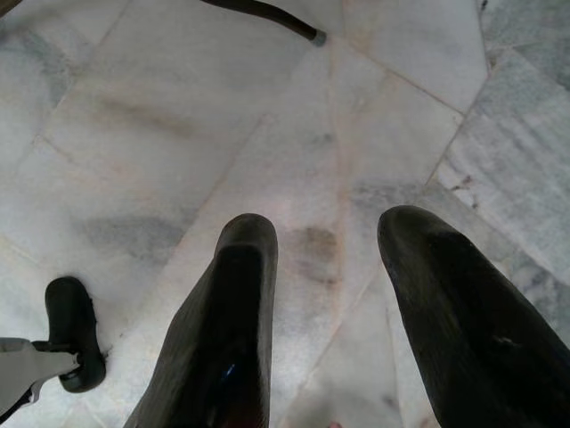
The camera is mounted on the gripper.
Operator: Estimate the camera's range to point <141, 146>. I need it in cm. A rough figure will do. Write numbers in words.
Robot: sixty-two centimetres
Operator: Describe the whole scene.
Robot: The camera looks down at a pale marble floor with grey and tan veining and visible joints between the slabs. Two dark gripper fingers reach in from the bottom, spread apart with nothing between them. A black shoe-like object sits at the lower left, and a thin dark curved leg or rod with a grey tip comes in from the top.
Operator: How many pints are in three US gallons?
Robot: There are 24 pints in three US gallons.
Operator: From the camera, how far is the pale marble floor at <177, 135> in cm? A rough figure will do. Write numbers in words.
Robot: sixty-three centimetres
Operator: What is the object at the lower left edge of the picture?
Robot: A black, shoe-like object
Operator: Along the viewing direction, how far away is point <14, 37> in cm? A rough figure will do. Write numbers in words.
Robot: sixty-two centimetres
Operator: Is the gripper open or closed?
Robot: Open
